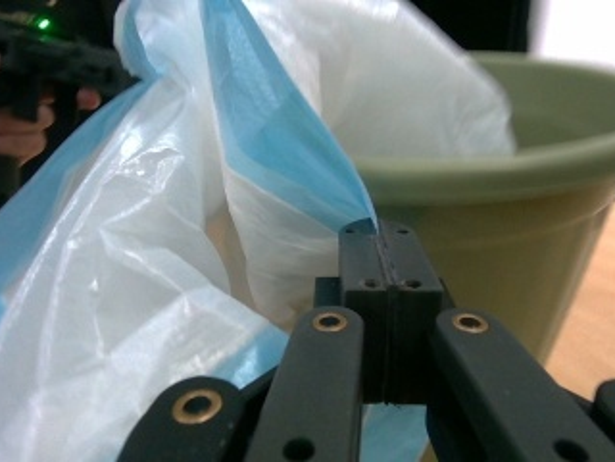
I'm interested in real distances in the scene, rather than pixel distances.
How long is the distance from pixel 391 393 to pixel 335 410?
0.032 meters

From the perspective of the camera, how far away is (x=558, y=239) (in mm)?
141

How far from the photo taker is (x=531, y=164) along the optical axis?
117 millimetres

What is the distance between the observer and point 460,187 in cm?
11.8

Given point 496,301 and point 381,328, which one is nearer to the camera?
point 381,328

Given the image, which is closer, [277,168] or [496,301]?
[277,168]

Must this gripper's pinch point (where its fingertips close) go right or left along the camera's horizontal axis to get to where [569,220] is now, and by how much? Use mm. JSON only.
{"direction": "right", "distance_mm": 73}

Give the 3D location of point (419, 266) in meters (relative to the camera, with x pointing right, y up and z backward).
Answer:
(0.023, -0.007, -0.083)

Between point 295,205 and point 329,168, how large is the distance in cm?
1.6

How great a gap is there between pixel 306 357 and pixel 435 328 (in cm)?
2.4

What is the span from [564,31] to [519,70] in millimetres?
1714

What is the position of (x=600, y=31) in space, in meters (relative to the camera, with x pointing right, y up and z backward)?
(1.086, 0.738, -1.461)

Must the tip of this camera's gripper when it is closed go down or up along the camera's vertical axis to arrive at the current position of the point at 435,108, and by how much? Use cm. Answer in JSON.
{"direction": "up", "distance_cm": 6.0}

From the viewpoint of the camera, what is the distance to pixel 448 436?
68mm

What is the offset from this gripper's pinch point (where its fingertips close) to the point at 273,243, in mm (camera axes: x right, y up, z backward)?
(-27, 3, -15)

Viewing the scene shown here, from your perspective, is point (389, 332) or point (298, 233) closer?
point (389, 332)

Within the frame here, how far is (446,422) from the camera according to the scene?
6.9 cm

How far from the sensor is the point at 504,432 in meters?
0.047

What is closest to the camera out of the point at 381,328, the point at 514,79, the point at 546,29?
the point at 381,328

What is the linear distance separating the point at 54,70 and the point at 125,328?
188 millimetres

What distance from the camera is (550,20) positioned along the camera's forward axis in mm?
1576

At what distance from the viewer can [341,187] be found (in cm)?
11.2

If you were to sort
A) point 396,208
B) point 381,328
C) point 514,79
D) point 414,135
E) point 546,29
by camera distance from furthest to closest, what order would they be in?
1. point 546,29
2. point 514,79
3. point 414,135
4. point 396,208
5. point 381,328

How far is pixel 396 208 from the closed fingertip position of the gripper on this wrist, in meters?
0.015

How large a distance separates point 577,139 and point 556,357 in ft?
0.541

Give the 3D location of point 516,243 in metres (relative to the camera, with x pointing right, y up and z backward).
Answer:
(0.070, -0.004, -0.136)

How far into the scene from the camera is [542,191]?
0.396ft
